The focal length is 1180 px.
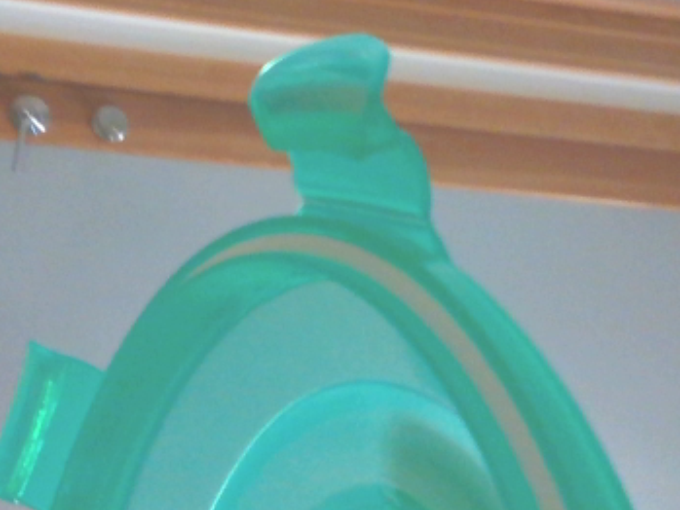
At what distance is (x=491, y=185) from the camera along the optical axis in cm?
196.9

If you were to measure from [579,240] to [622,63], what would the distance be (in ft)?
1.076

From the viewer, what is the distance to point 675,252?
2026 millimetres

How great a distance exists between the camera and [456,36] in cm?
176.1

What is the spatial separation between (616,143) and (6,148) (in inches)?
39.33

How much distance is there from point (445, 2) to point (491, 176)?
334 millimetres

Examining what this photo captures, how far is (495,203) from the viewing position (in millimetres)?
1976

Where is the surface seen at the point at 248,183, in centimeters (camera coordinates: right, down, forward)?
(-14.9, -11.5, 190.8)

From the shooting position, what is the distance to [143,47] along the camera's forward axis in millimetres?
1848

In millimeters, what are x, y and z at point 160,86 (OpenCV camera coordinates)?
(-286, -269, 1867)

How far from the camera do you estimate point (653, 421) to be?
2.012 m

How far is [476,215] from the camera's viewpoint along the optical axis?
197.1cm

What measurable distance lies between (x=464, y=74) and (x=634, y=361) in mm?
567

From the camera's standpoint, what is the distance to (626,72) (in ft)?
5.977

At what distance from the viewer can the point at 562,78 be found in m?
1.873

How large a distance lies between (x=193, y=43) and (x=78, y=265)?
15.62 inches

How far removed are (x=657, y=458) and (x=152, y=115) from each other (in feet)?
3.308

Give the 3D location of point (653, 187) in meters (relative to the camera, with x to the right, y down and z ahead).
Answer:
(0.530, -0.115, 2.012)
